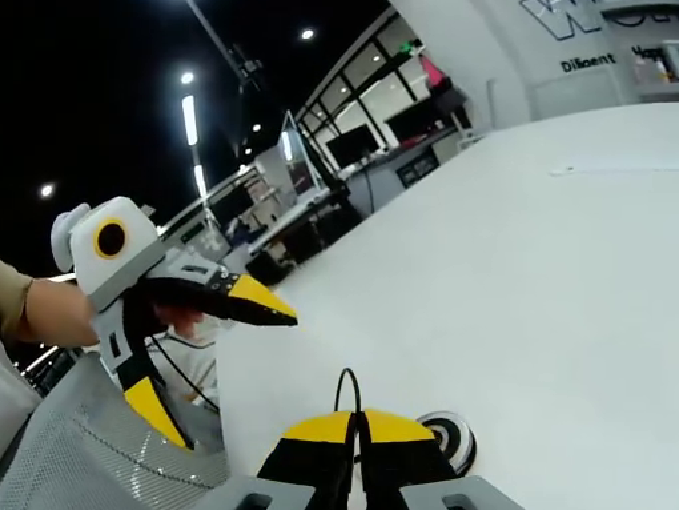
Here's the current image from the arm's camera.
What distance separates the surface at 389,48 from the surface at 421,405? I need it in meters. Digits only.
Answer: 3.79
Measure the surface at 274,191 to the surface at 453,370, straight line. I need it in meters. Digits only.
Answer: 4.42
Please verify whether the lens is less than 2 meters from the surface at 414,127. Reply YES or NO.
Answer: NO
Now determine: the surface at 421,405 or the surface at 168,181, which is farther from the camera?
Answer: surface at 168,181
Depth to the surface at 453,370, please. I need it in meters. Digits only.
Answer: 0.18
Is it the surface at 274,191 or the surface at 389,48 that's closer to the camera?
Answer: surface at 389,48
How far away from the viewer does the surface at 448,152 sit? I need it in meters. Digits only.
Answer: 2.05
